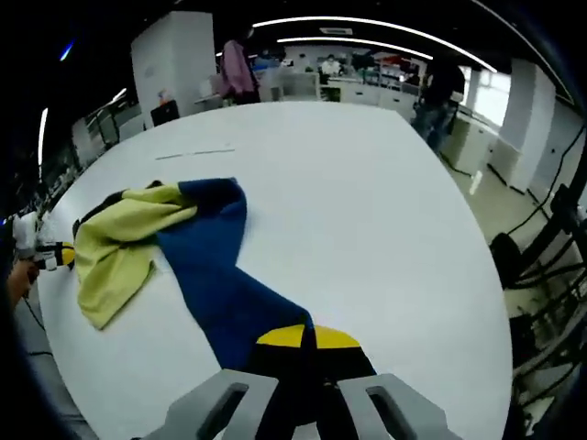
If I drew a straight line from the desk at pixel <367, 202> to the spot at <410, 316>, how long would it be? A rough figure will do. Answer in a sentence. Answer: The 3D distance between the desk at pixel <367, 202> and the spot at <410, 316> comes to 15 cm.
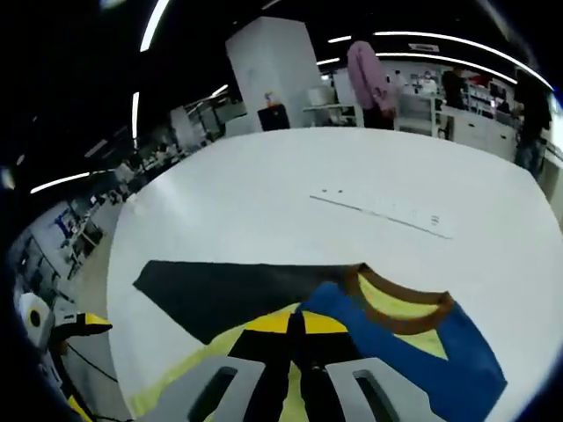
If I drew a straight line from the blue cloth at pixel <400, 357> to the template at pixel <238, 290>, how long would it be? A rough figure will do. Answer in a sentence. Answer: The 3D distance between the blue cloth at pixel <400, 357> and the template at pixel <238, 290> comes to 23 cm.
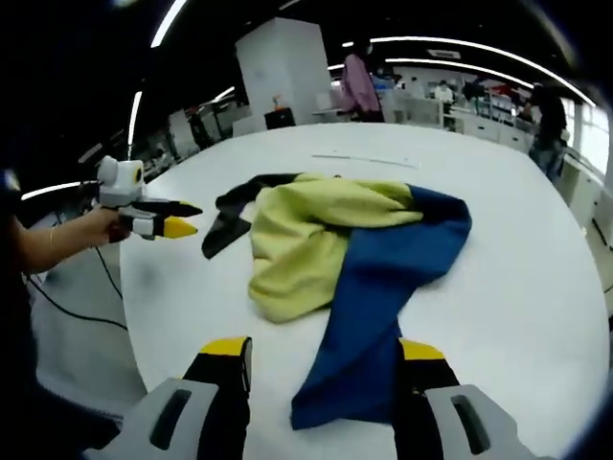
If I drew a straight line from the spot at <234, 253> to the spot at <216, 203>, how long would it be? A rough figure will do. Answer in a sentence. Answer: The 3D distance between the spot at <234, 253> and the spot at <216, 203> comes to 14 cm.
